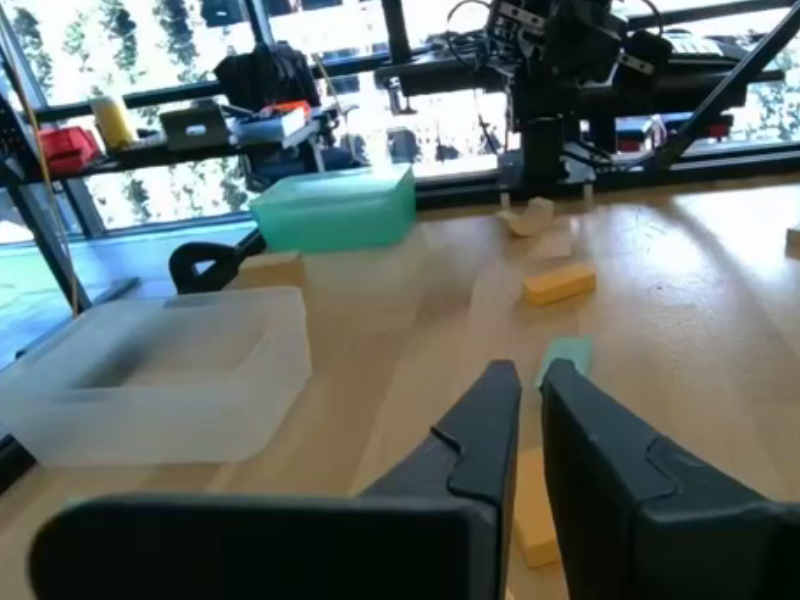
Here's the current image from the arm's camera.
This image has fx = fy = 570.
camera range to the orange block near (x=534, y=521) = 11.0 inches.
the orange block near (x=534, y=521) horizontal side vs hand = Right.
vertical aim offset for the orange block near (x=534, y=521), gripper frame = Down: 5.8 inches.
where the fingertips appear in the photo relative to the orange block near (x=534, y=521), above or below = Above.
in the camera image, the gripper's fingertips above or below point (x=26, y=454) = Above.
